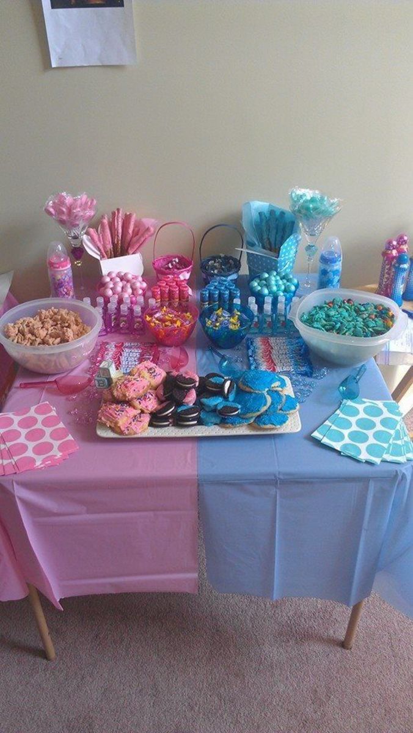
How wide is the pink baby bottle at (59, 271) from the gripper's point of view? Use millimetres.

Roughly 58 millimetres.

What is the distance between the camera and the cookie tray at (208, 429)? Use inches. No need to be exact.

Roughly 66 inches.

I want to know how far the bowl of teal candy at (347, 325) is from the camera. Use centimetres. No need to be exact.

Roughly 185 centimetres.

